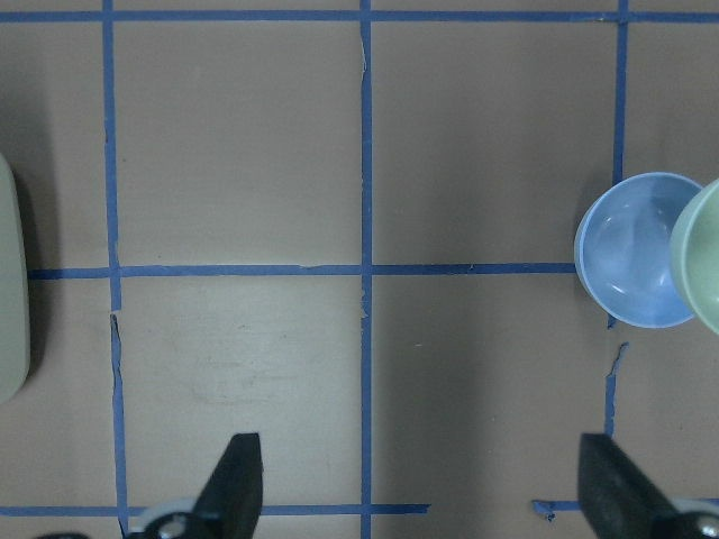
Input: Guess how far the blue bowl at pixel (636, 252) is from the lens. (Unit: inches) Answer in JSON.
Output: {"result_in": 19.6}
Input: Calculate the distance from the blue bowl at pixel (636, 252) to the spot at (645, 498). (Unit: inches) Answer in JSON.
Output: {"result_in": 17.4}
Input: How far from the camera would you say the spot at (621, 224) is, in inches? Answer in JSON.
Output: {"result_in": 19.5}
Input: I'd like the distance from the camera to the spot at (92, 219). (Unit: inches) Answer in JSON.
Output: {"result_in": 19.8}
